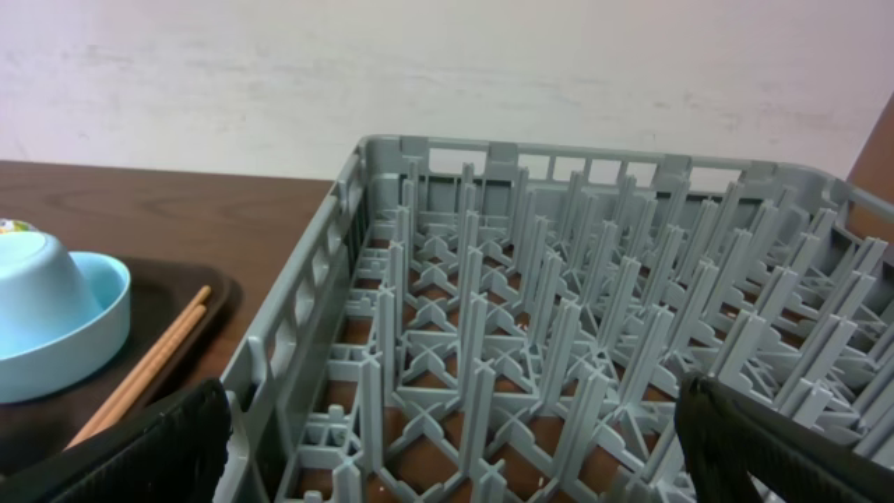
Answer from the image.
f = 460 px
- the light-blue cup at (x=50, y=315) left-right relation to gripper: Left
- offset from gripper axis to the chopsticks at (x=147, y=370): Left by 7.8 in / down by 5.0 in
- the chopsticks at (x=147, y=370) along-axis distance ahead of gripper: 6.5 in
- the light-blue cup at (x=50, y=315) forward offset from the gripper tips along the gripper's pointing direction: 6.2 in
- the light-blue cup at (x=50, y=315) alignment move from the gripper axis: Left by 9.4 in / down by 3.1 in
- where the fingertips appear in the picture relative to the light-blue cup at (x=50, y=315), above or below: Below
